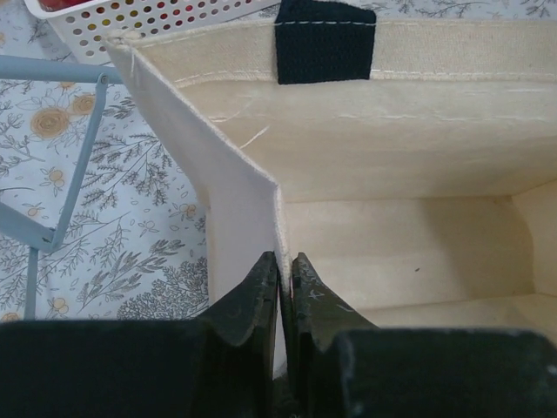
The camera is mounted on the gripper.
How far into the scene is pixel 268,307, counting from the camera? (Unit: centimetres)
9.1 centimetres
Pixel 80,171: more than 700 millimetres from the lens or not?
no
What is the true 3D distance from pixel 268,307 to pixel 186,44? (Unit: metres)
0.117 metres
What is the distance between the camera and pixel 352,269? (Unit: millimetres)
356 millimetres
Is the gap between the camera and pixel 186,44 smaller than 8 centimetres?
no
